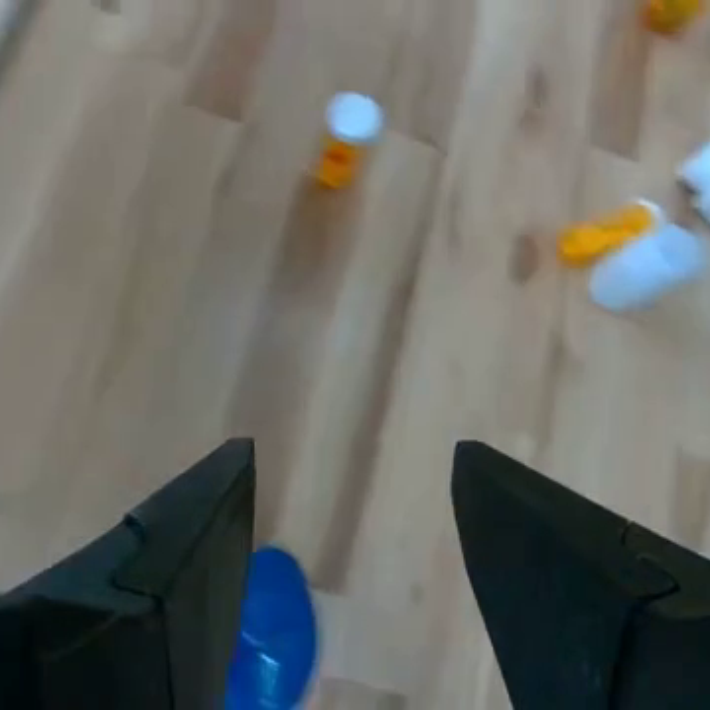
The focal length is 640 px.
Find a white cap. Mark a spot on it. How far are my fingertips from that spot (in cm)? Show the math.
Where the fingertips would meet: at (367, 471), depth ≈ 11.0 cm
White cap: at (354, 115), depth ≈ 33.5 cm
Forward = object depth - fingertip depth = 33.5 - 11.0 = 22.5 cm
Right of the fingertips ≈ 1.4 cm
Down from the fingertips ≈ -14.8 cm
Distance = √(forward² + right² + down²) = √(22.5² + 1.4² + (-14.8)²) = 27.0 cm
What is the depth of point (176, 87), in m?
0.389
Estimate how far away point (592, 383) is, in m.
0.392
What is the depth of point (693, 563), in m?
0.065
